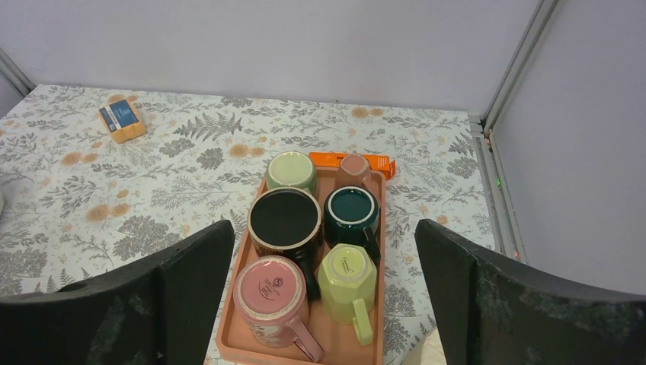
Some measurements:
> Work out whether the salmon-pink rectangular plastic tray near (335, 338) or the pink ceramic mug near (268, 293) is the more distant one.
The salmon-pink rectangular plastic tray.
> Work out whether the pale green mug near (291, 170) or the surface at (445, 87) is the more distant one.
The surface at (445, 87).
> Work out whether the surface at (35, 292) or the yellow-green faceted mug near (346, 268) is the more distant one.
The surface at (35, 292).
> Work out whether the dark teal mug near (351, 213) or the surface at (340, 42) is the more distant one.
The surface at (340, 42).
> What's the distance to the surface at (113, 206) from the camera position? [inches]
~24.5 in.
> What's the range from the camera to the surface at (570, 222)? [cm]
~48.1 cm.
